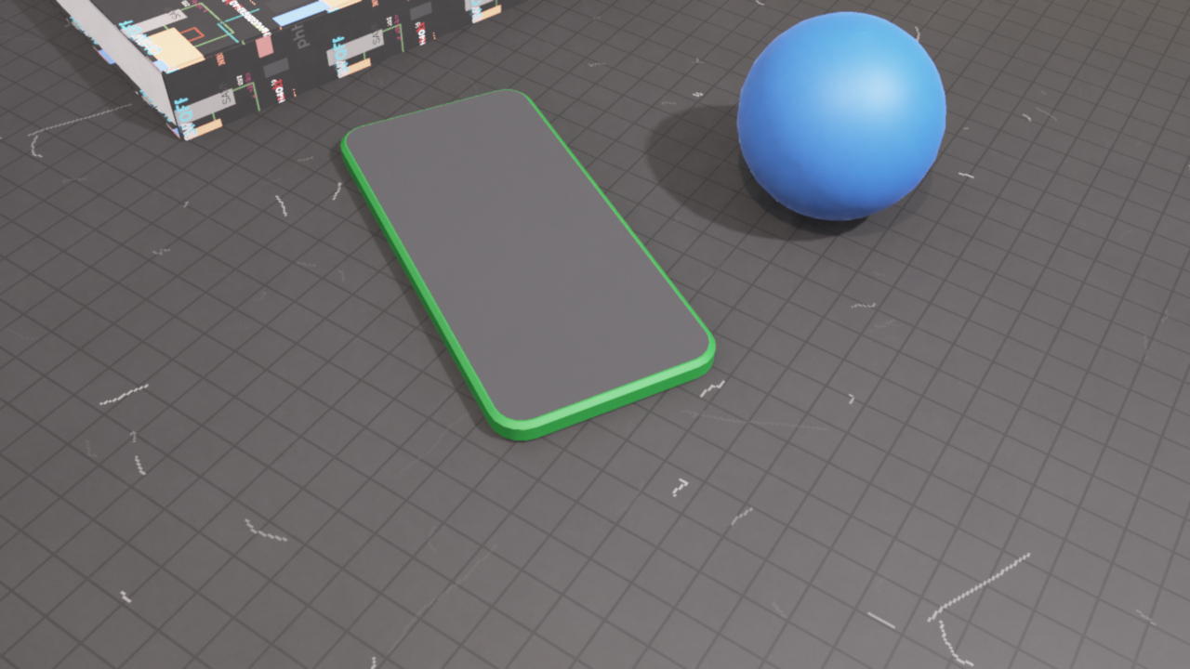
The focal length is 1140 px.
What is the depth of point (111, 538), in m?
0.295
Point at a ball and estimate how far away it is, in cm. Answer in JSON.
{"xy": [841, 116], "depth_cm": 34.1}
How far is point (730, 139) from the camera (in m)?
0.418
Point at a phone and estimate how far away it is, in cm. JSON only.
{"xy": [523, 264], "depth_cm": 35.8}
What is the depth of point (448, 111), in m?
0.410
